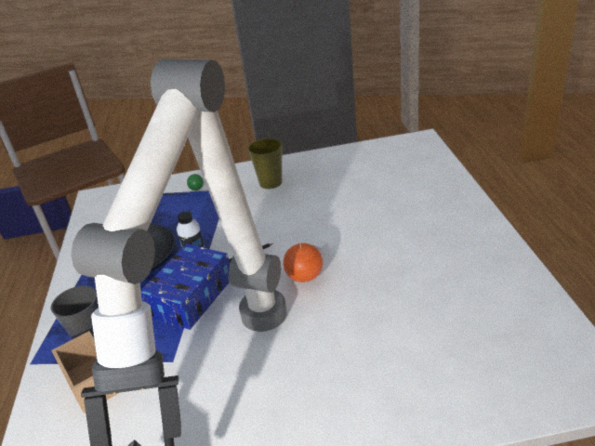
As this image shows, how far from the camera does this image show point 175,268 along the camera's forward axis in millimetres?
1121

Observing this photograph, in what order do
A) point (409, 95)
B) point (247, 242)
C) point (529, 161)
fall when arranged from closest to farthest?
point (247, 242) → point (529, 161) → point (409, 95)

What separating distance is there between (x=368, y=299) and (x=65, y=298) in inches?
22.24

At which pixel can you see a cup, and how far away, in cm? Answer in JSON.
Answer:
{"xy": [268, 162], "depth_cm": 139.7}

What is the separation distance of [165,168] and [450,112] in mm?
3276

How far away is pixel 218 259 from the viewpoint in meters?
1.129

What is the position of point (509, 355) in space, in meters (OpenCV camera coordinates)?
(0.346, 0.217, 0.945)

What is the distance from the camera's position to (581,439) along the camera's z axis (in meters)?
1.787

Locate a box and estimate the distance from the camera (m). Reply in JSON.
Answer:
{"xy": [187, 285], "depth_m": 1.075}

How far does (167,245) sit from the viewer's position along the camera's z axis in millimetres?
1270

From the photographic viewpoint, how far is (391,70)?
3.927 m

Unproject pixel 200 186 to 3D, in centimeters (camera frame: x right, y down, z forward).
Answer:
(-24.6, -9.3, 146.6)

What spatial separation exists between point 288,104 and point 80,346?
82.47 inches

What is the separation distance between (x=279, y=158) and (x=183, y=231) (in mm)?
331

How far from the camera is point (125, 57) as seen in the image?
4.334m

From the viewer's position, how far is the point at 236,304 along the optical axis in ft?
3.670

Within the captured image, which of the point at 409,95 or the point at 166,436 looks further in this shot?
the point at 409,95

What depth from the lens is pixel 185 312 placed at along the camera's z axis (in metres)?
1.049

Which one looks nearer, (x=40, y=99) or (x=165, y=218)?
(x=165, y=218)
